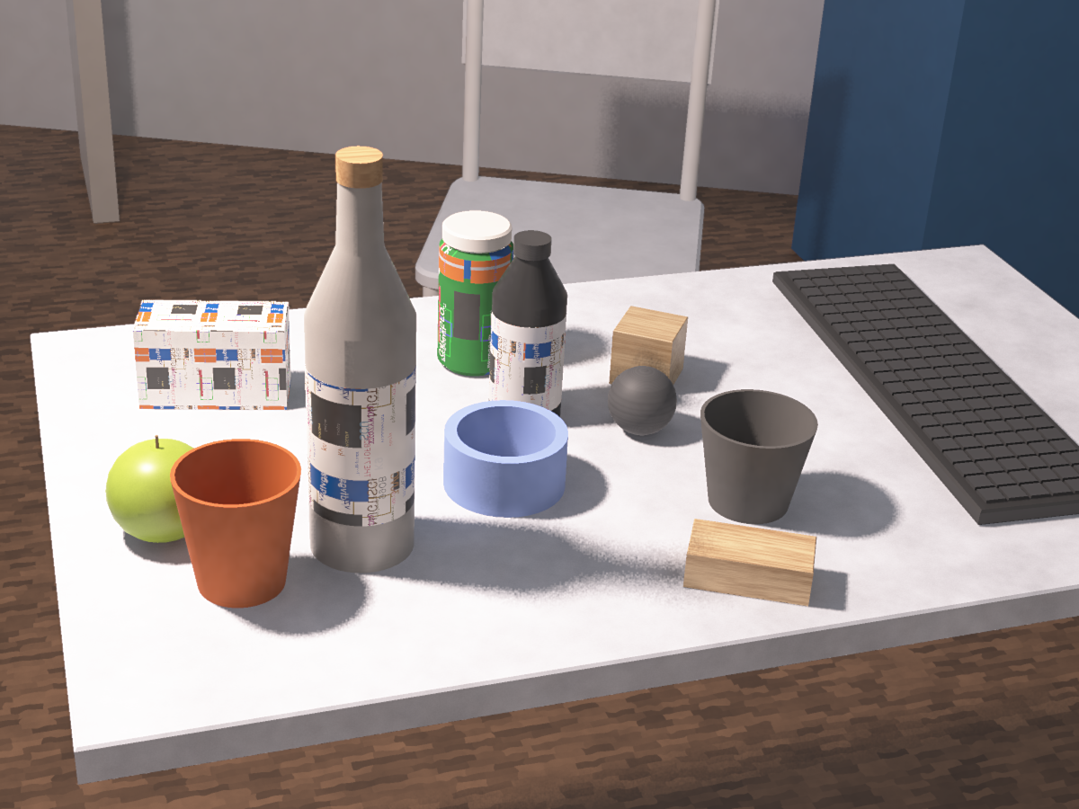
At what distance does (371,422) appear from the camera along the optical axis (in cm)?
112.0

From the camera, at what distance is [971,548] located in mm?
1243

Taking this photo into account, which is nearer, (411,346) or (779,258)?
(411,346)

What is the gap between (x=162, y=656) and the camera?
1.088 meters

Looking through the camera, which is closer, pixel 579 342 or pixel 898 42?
pixel 579 342

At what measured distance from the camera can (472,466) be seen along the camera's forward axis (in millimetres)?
1236

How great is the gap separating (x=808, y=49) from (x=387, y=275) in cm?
303.7

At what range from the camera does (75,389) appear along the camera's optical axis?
1.388 m

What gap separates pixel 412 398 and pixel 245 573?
0.164 metres

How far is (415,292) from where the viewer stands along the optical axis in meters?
3.541

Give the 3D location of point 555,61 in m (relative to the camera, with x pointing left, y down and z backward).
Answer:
(-0.026, -0.574, -2.775)

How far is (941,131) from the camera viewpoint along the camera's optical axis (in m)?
3.147

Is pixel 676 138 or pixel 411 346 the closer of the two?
pixel 411 346

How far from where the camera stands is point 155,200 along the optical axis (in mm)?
3906

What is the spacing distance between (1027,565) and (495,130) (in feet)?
10.008

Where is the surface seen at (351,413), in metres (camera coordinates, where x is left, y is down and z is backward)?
(0.127, 0.006, -1.115)

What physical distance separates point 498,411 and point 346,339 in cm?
23.9
